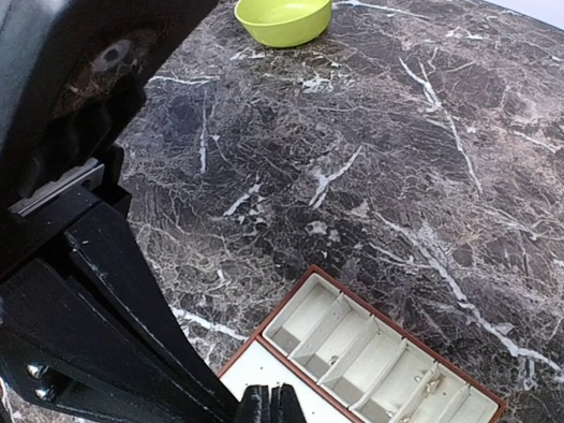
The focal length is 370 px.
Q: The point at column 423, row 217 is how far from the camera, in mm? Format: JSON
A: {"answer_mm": 261}
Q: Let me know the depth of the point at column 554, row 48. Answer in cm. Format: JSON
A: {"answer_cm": 30.6}
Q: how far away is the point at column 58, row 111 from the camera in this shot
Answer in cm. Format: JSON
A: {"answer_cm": 4.9}
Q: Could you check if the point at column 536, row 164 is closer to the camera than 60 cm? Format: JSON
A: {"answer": true}
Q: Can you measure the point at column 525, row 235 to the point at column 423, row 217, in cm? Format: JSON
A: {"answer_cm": 8.3}
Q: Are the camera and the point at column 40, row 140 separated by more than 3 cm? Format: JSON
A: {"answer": true}
